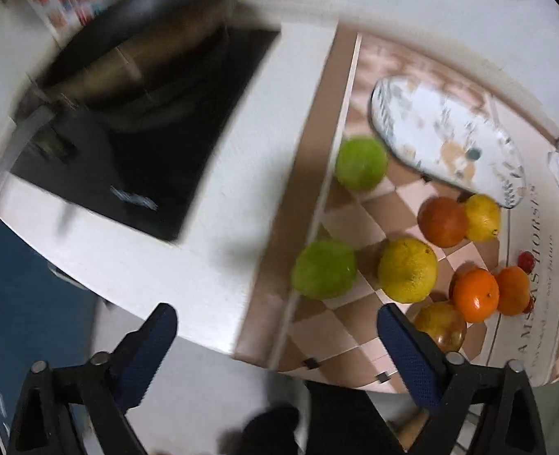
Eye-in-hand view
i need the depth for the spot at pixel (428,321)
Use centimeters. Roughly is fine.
About 19 cm from the camera.
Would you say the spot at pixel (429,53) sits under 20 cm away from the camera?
No.
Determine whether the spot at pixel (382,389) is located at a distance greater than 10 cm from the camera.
Yes.
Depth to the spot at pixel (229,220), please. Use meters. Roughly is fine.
0.26 m.
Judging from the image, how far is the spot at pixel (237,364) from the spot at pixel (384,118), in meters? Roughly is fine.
They're about 1.02 m apart.
